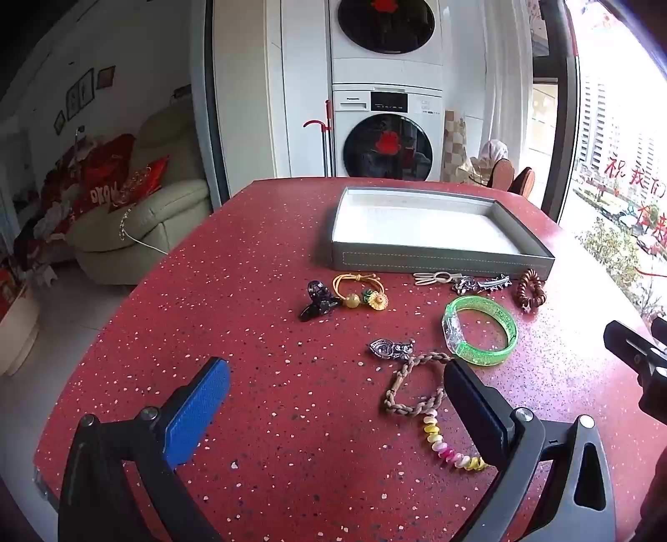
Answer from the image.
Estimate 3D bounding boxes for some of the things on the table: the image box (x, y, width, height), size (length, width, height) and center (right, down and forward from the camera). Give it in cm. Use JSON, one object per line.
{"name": "black hair claw clip", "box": [299, 281, 43, 41], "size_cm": [3.6, 2.0, 2.4], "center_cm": [-1.2, 2.8, 23.3]}

